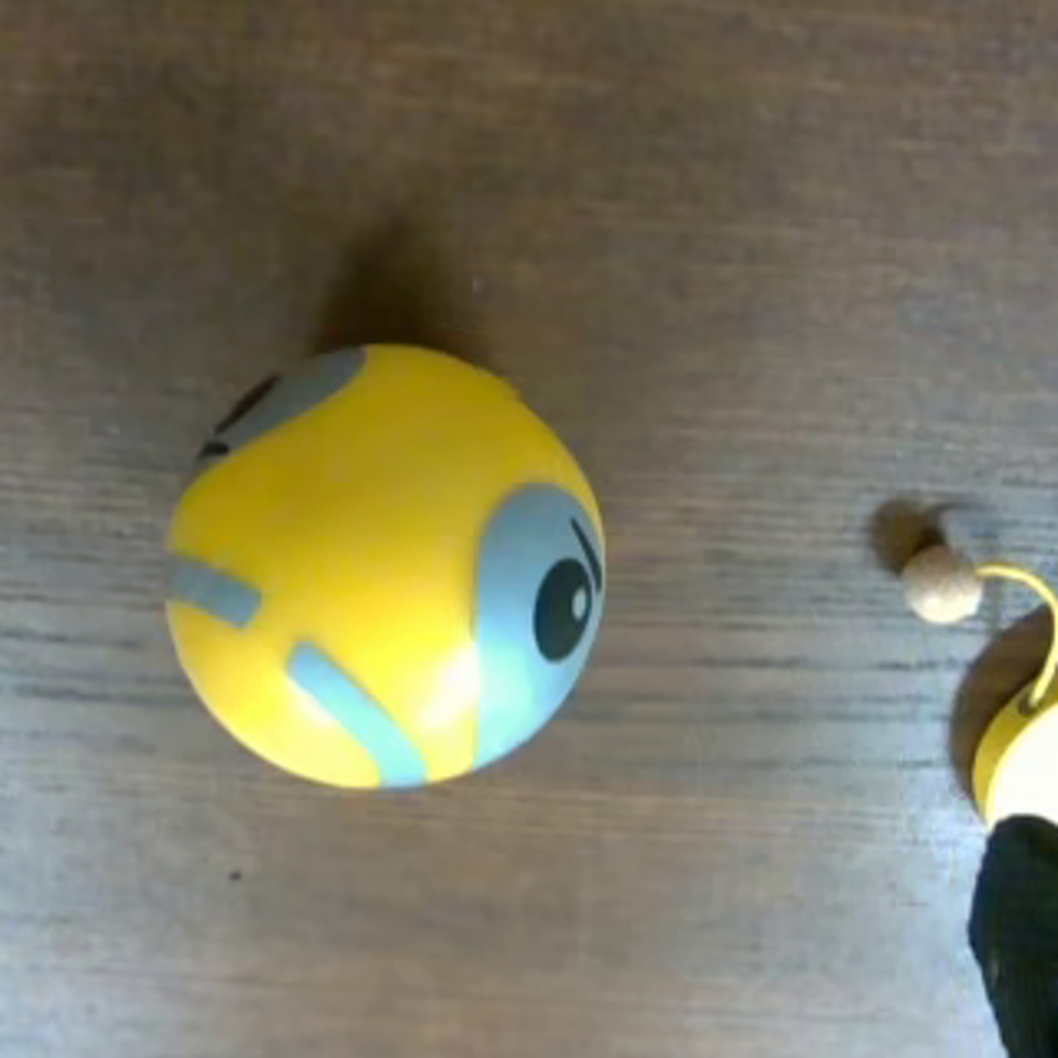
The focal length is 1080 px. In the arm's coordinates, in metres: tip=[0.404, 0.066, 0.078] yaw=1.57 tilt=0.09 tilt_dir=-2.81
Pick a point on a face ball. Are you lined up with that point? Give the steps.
Face ball: at (388, 530)
Going straight down, the gripper lands at: (476, 699)
Error right in the image ≈ -0.010 m
Error up in the image ≈ 0.019 m
Image right, in the arm's axes = (cos(yaw), sin(yaw)) = (cos(1.57), sin(1.57)) = (0.001, 1.000)
Image up, in the arm's axes = (-sin(yaw), cos(yaw)) = (-1.000, 0.001)
Move = error right × image right + error up × image up = -0.010 × (0.001, 1.000) + 0.019 × (-1.000, 0.001) = (-0.019, -0.010) m
Target = tip + move = (0.404, 0.066) + (-0.019, -0.010) = (0.385, 0.056) m
Distance to move = √((-0.019)² + (-0.010)²) = 0.021 m
Lined up (within 0.02 m)? 0.021 ≥ 0.02, so no
